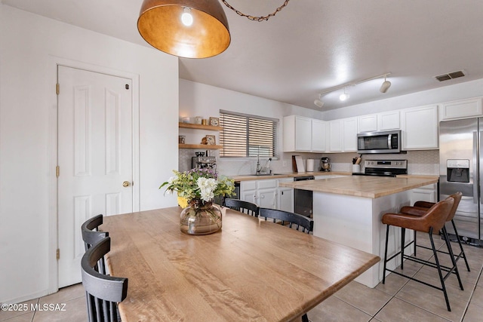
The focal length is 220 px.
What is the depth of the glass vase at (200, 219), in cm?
128.6
